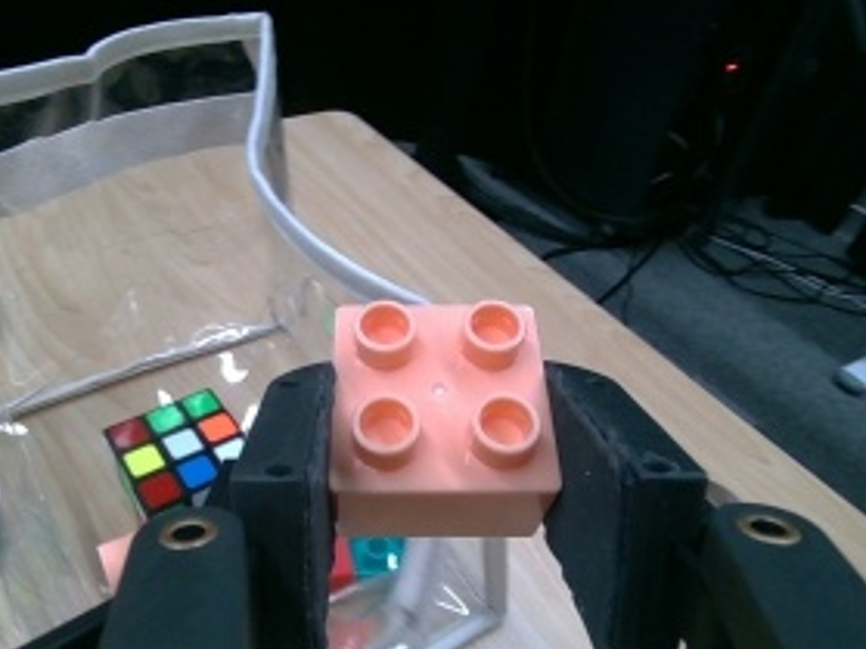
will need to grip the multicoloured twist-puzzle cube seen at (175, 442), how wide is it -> ~2.2 in.
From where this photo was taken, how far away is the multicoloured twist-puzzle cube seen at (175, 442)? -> ~12.4 in.
